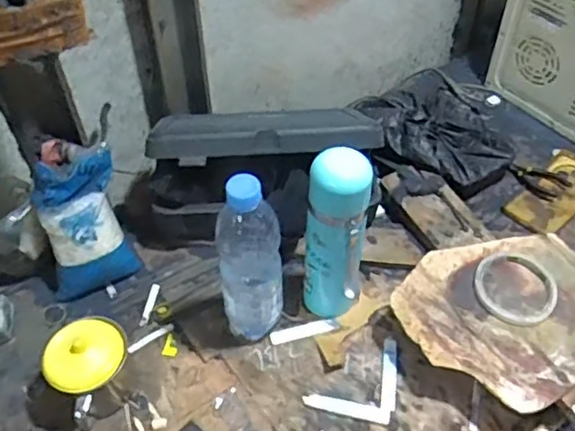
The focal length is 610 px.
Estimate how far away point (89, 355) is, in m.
0.625
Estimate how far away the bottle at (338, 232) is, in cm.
68.3
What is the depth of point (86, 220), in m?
0.708
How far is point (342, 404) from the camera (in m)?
0.674
